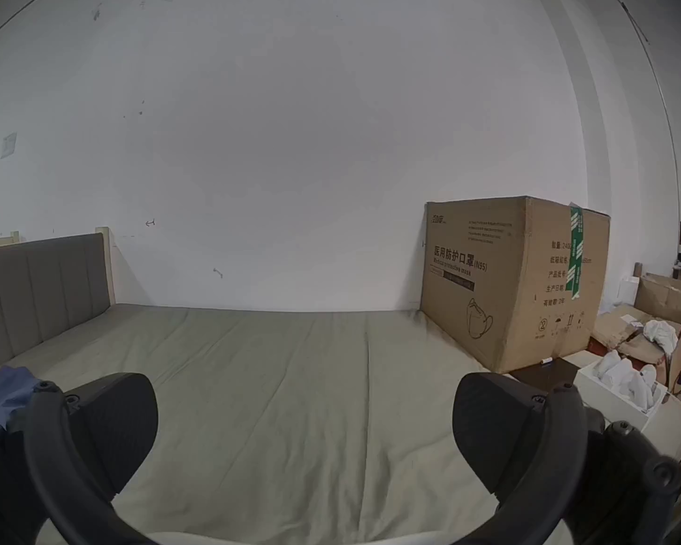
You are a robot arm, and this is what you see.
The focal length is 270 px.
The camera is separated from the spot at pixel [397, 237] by 1.163 m.
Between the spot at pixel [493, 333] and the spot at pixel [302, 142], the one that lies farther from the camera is the spot at pixel [302, 142].
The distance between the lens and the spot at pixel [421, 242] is 1.186 m.
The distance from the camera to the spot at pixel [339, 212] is 1.100 m.
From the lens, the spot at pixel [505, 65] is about 1.044 m away.
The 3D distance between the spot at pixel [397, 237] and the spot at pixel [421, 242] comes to 0.124 m.
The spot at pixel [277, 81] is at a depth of 0.937 m.
